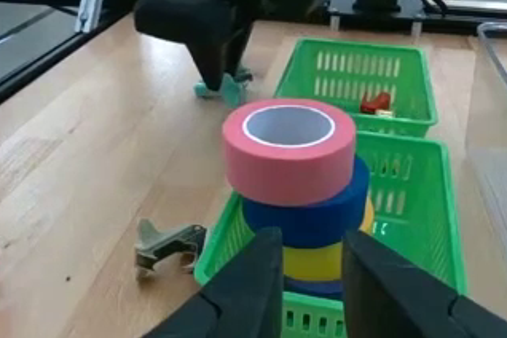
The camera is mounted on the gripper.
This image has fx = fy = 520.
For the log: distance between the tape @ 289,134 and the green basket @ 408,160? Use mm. It comes to 121 mm.
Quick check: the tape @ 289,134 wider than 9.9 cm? No
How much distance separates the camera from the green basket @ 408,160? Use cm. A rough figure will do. Around 33 cm.
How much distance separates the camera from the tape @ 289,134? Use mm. It's about 236 mm away.
